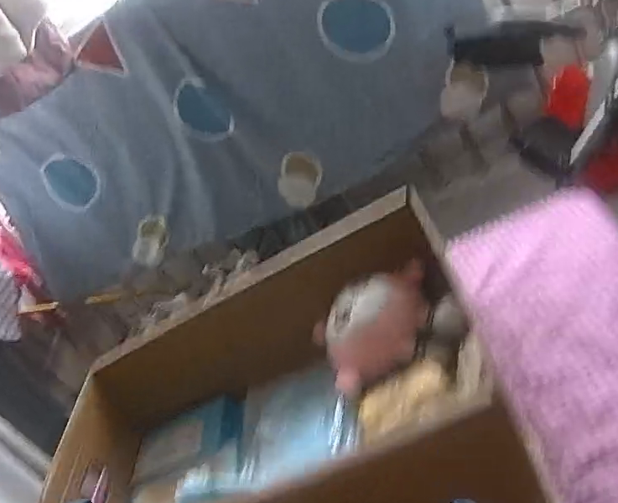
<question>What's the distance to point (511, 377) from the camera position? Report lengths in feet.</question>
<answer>1.6 feet</answer>
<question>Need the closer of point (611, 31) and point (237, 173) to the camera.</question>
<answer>point (611, 31)</answer>
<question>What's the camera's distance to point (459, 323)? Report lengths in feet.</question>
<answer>1.6 feet</answer>
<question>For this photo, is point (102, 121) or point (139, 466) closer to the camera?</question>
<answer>point (139, 466)</answer>
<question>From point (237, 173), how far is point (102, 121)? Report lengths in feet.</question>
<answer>1.6 feet</answer>
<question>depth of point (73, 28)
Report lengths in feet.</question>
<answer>6.0 feet</answer>
